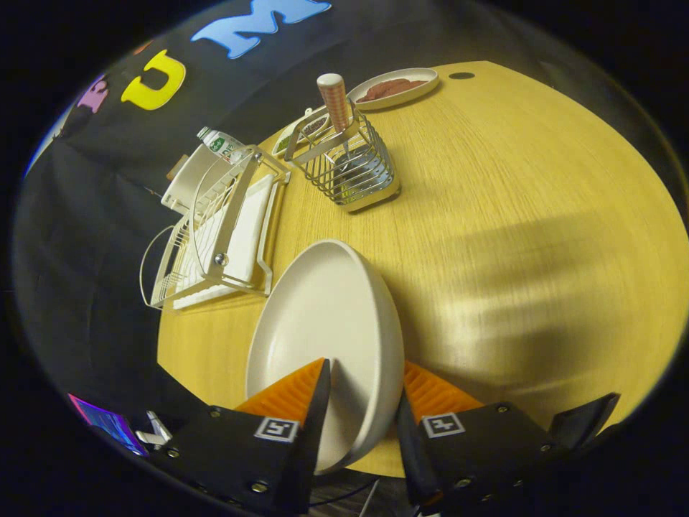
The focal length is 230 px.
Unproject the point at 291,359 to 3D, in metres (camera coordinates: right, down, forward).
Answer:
(-0.050, 0.104, 0.192)

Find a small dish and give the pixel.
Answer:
(397, 87)

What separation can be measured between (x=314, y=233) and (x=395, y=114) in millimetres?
276

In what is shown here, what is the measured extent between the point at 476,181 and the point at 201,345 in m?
0.471

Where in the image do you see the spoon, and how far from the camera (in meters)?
(335, 100), 0.112 meters

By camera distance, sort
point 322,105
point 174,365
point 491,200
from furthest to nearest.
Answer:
point 322,105
point 174,365
point 491,200

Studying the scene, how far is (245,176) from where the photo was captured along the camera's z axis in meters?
0.300

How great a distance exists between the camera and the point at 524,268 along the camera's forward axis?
12.4 centimetres

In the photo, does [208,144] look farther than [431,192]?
Yes

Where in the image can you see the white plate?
(322,323)

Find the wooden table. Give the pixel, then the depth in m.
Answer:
[537, 237], 0.126 m

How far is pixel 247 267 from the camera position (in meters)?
0.285

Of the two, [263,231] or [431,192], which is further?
[263,231]

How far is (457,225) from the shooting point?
0.563 ft

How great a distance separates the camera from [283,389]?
0.099 m

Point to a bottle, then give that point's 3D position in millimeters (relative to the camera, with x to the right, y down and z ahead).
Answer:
[220, 143], at (-294, -310, 434)

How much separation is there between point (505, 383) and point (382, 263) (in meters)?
0.144

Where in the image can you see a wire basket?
(351, 169)

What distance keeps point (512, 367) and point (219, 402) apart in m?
0.357

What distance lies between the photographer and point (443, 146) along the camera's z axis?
0.736 ft

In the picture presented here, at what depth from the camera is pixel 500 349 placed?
110 mm

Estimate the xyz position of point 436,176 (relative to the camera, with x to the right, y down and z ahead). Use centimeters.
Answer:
(9.0, -9.5, 20.9)

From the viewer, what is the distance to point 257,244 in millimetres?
304
